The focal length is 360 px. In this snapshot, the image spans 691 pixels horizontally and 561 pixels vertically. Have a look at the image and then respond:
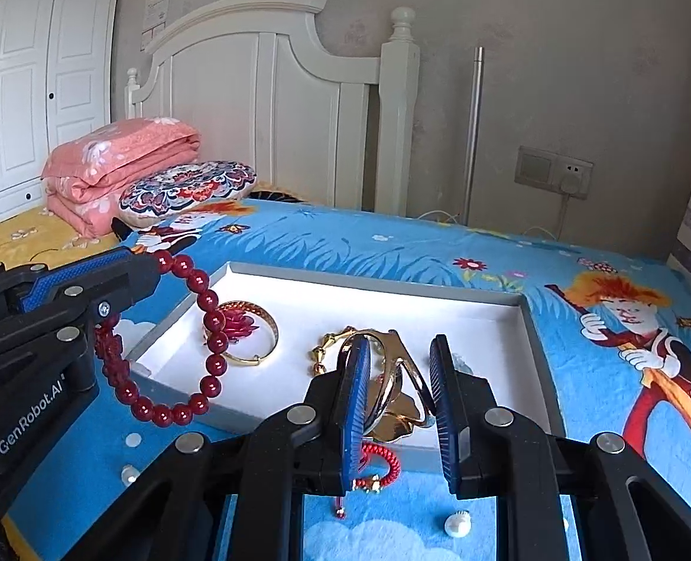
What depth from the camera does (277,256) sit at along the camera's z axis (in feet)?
1.48

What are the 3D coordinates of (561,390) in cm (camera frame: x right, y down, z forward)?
(16.5, 9.0, 24.0)

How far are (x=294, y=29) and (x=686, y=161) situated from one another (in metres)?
1.07

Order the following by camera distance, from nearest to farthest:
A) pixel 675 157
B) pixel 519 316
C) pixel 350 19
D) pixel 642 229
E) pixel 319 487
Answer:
pixel 319 487 < pixel 519 316 < pixel 675 157 < pixel 642 229 < pixel 350 19

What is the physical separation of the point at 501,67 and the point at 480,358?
0.71 m

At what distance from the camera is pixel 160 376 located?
0.848ft

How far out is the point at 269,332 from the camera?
31.0 cm

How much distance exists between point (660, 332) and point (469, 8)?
30.92 inches

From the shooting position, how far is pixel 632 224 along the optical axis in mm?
633

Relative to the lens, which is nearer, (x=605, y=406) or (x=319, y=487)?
(x=319, y=487)

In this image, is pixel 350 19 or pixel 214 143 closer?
pixel 350 19

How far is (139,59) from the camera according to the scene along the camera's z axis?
1.43 metres

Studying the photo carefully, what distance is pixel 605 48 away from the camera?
0.51m

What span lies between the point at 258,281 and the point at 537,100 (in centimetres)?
70.7

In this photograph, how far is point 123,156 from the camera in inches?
38.36

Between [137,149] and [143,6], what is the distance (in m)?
1.09

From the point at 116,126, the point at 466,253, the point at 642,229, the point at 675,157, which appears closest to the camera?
the point at 466,253

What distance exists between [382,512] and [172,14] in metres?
1.85

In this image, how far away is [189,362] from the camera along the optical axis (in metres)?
0.28

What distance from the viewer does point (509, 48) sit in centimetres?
63.4

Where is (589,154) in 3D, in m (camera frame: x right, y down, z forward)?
(0.529, -0.276, 0.635)

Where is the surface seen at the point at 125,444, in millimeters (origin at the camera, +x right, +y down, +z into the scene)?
(-157, 114, 201)
